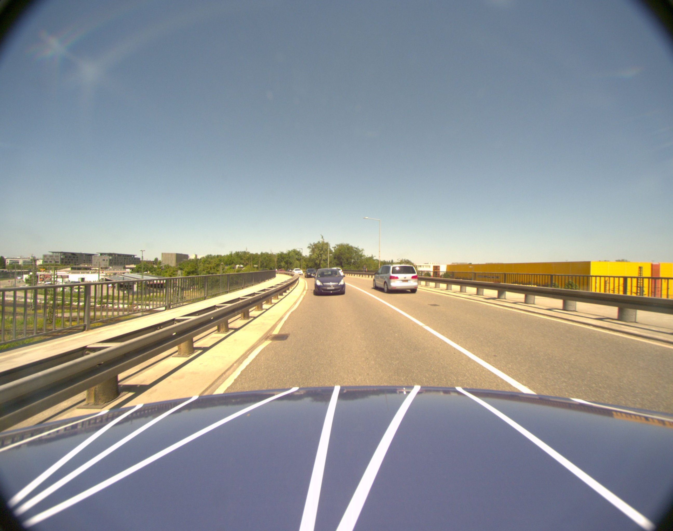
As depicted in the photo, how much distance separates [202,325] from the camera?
12.7 feet

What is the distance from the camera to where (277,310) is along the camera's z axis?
8.67 m

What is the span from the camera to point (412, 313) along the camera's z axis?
838 cm

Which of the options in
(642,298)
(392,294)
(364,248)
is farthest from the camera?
(364,248)

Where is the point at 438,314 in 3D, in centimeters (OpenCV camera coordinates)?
(342, 157, 800)

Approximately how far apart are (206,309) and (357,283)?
608 inches

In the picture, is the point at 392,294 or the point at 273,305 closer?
the point at 273,305

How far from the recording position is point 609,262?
259 feet

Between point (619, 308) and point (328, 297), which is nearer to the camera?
point (619, 308)

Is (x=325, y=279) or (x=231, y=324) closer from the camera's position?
(x=231, y=324)

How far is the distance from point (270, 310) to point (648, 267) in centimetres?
12882

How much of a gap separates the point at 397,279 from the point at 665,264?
12744 centimetres

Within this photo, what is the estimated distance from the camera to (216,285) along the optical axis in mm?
10687

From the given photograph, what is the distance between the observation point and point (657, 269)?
262ft

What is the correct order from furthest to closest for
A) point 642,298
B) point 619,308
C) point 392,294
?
point 392,294 > point 642,298 > point 619,308

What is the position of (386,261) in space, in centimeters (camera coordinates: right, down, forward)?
(1520, -207, 7340)

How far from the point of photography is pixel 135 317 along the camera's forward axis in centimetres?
618

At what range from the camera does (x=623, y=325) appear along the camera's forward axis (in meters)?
5.52

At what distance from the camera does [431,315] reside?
7.90m

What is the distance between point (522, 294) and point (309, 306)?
7872mm

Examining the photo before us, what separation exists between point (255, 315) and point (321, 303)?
365 centimetres

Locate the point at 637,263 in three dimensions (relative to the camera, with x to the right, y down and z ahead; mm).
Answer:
(100709, -1660, 79534)

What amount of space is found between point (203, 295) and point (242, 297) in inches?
94.3
